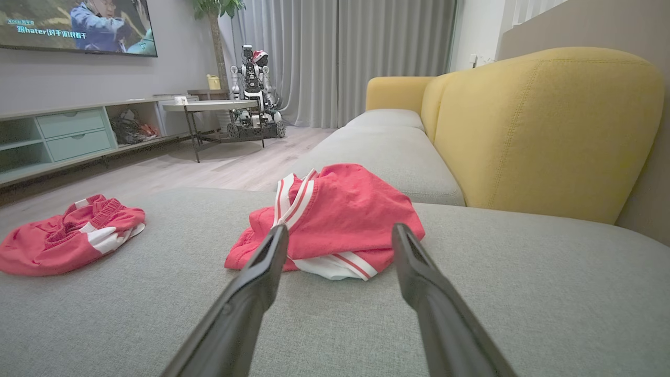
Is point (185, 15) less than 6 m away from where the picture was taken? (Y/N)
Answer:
Y
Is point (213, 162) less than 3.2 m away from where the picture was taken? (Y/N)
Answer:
Y
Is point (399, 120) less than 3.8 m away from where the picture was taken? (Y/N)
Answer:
Y
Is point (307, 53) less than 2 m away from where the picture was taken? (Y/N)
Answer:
N
